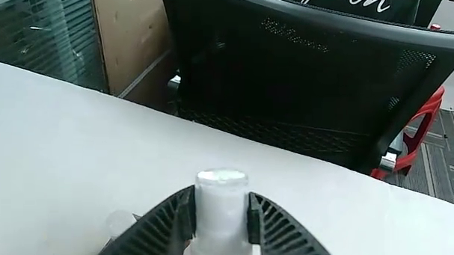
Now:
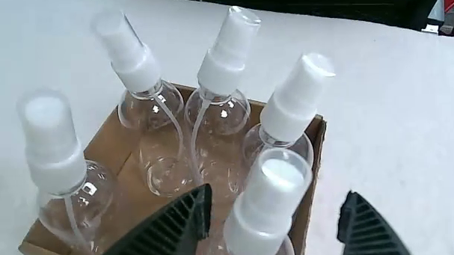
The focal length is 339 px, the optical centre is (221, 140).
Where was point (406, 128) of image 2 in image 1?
out of view
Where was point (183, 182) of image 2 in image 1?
out of view
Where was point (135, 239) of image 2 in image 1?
on the gripper
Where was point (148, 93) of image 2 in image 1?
hidden
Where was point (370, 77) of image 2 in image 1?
[327, 210]
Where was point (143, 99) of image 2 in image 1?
out of view
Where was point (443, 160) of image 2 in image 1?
out of view
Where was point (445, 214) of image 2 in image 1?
out of view
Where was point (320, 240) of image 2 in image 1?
out of view
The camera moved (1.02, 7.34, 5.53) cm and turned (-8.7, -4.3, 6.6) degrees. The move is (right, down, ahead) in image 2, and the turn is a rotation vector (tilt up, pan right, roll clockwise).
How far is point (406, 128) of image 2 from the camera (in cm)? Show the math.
Match in image 1: out of view, so can't triangulate
Depth by eye: about 32.2 cm
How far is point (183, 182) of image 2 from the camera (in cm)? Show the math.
Match in image 1: out of view, so can't triangulate
Depth by eye: about 28.7 cm
